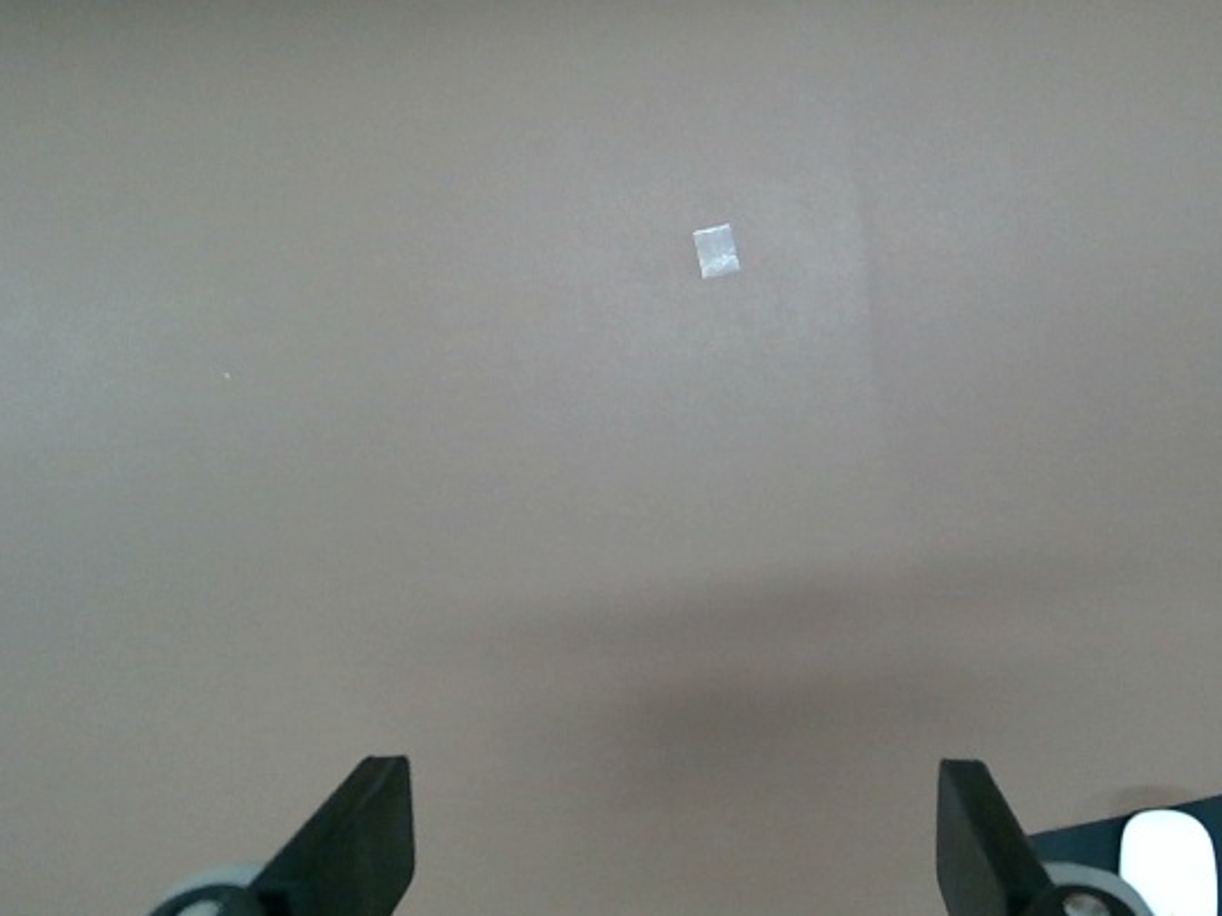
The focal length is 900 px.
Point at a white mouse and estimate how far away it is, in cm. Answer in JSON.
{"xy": [1167, 852], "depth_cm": 55.2}
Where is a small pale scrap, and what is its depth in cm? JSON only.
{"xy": [712, 242], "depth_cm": 55.7}
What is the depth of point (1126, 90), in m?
0.541
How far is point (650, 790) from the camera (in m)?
0.576
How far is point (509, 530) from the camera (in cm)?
57.1
